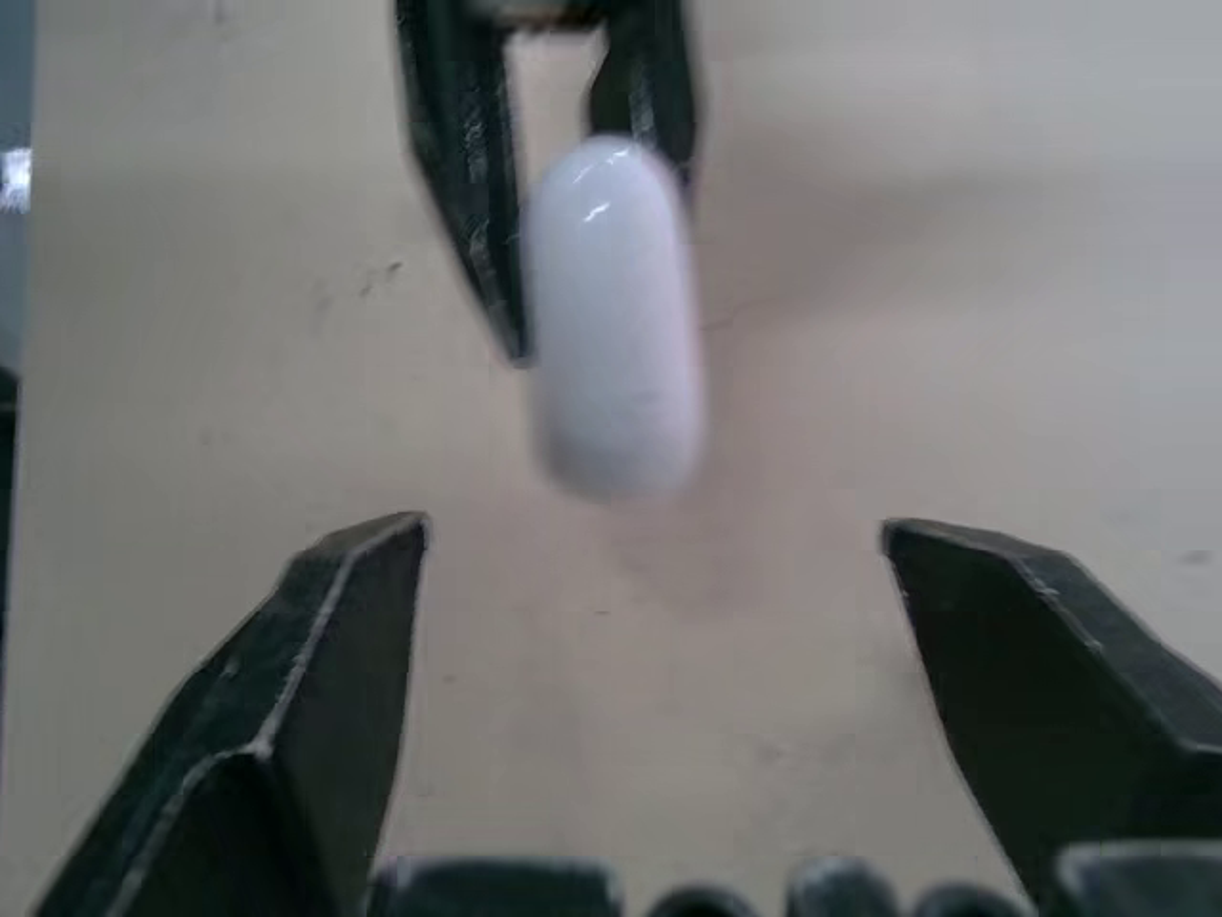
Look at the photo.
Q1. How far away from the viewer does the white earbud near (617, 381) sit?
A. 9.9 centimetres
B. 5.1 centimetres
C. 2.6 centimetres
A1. A.

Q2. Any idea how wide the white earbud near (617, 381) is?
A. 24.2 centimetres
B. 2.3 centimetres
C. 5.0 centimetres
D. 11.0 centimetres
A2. B.

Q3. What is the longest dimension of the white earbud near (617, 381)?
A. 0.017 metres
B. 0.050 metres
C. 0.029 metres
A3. B.

